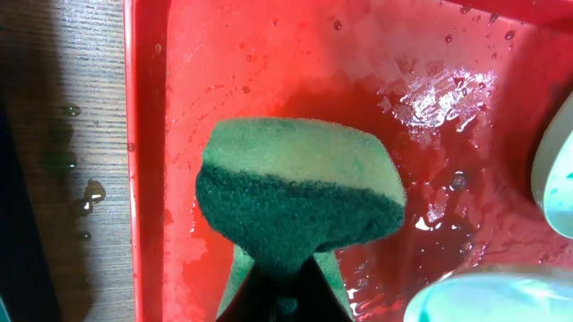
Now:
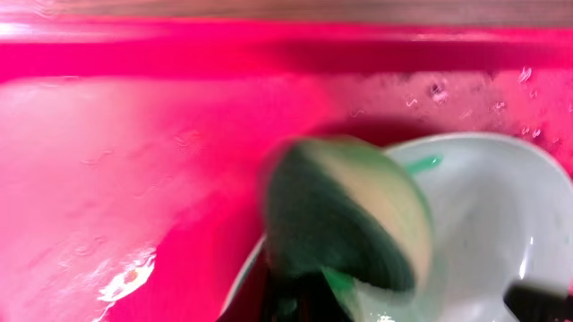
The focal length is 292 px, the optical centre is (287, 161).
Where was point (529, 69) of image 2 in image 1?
out of view
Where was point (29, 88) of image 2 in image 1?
out of view
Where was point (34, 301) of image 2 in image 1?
[178, 127]
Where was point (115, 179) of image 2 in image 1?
[262, 44]
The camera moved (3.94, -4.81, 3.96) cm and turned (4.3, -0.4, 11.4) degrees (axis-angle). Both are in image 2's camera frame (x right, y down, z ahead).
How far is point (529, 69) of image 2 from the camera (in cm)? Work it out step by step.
Match in image 1: out of view, so can't triangulate
Estimated depth ~ 12.9 cm
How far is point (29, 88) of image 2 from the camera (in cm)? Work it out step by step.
Match in image 1: out of view, so can't triangulate
Estimated depth ~ 8.6 cm
